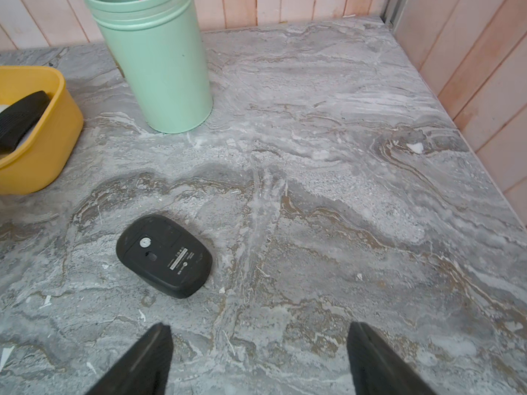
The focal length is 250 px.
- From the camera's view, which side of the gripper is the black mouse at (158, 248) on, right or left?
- left
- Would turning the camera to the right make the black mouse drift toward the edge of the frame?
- yes
